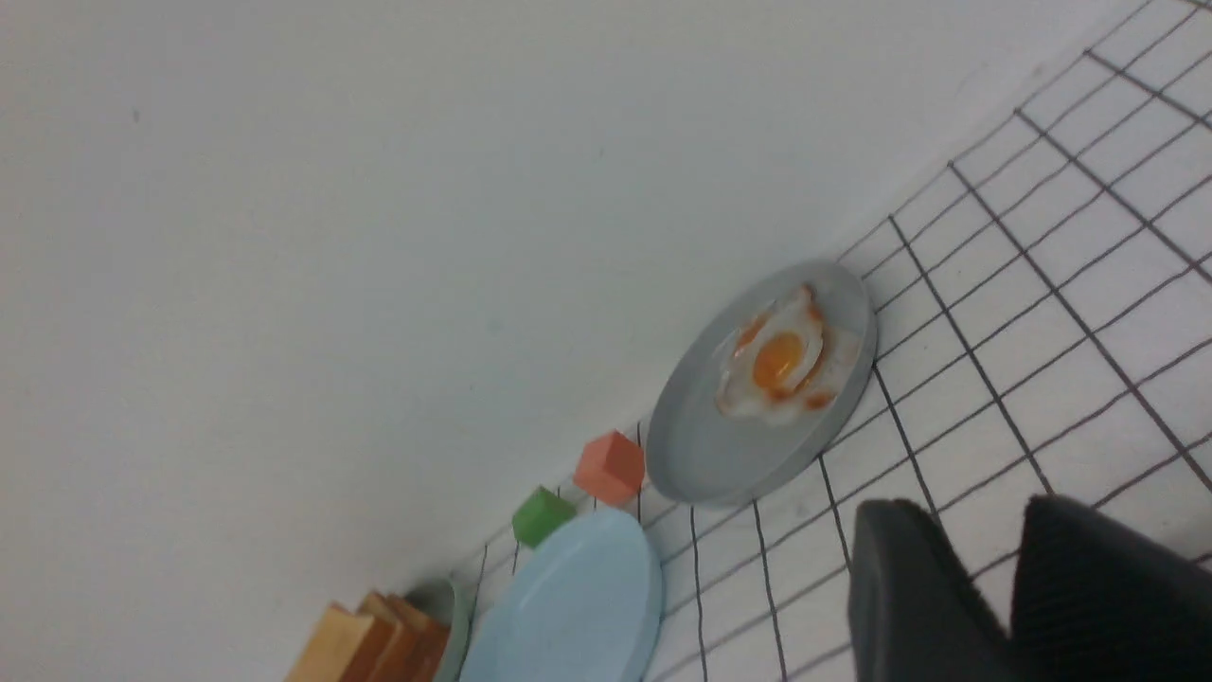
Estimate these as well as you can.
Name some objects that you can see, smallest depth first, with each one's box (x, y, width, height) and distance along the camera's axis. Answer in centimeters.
fried egg: [716, 285, 136, 140]; 51.9 cm
light blue plate: [461, 510, 202, 172]; 56.1 cm
gray plate: [645, 260, 232, 246]; 57.3 cm
red block: [573, 431, 72, 77]; 59.8 cm
green block: [512, 486, 65, 62]; 62.0 cm
gray-green bowl: [404, 578, 67, 104]; 70.5 cm

